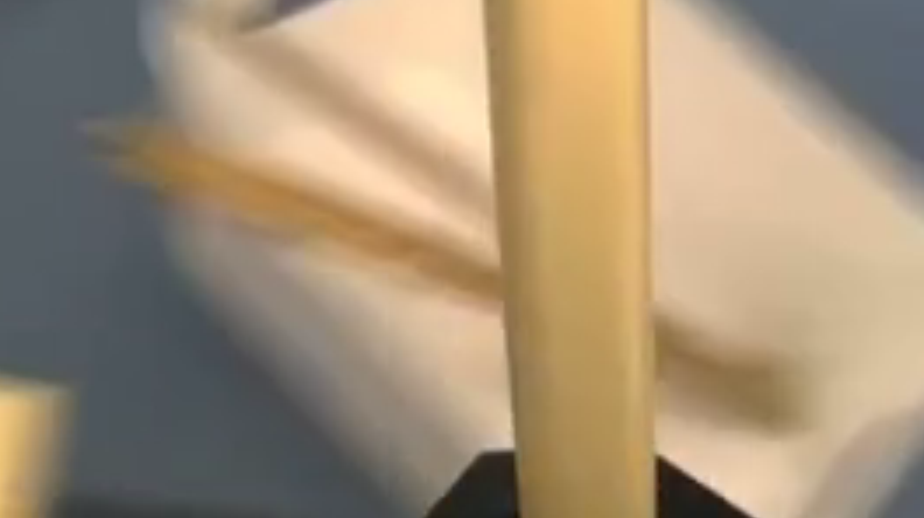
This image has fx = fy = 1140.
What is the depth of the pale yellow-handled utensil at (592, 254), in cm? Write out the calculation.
Real span: about 1.0 cm
Endpoints: (500, 255), (647, 254)
Span in the image = sqrt((647 - 500)^2 + (255 - 254)^2) = 147 px
Depth = focal length * real span / span in the image = 1140 * 1.0 / 147 = 7.8 cm
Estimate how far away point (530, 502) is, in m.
0.082
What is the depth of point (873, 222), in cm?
31.3
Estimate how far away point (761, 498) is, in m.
0.332
